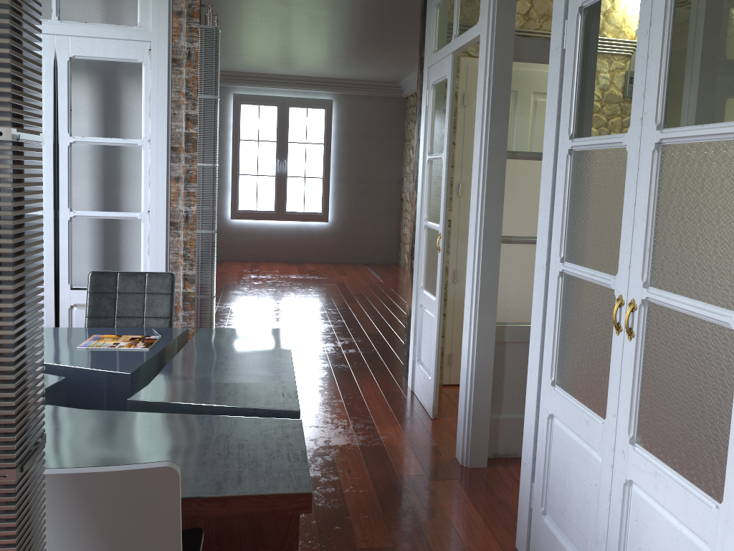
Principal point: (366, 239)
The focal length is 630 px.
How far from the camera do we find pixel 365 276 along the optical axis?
931 cm

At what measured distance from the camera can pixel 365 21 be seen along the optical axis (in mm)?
6373

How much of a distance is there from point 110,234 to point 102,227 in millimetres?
69

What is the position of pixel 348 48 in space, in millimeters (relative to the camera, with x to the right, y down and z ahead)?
(-223, -2334, 7739)

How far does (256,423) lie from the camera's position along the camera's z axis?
2019 mm

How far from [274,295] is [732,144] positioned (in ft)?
21.3

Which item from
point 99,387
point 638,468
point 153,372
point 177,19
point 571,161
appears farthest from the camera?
point 177,19

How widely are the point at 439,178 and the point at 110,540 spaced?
3016 mm

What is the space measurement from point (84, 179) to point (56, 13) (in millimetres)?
1003

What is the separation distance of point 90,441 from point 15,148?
137cm

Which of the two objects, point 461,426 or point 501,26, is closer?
point 501,26

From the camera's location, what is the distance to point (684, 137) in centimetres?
161

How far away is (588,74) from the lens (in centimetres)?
213

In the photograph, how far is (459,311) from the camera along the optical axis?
4.46 meters

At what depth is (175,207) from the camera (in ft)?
12.4

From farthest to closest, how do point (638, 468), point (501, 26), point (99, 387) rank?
1. point (501, 26)
2. point (99, 387)
3. point (638, 468)

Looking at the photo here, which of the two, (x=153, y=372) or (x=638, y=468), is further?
(x=153, y=372)

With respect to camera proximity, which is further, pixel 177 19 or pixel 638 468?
pixel 177 19

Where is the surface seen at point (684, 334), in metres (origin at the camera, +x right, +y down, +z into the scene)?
(0.81, 0.24, 1.61)

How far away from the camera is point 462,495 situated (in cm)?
296

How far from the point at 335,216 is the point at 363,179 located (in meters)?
0.77

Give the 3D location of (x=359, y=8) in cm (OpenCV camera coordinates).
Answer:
(-7, -214, 587)

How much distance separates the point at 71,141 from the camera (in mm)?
3668
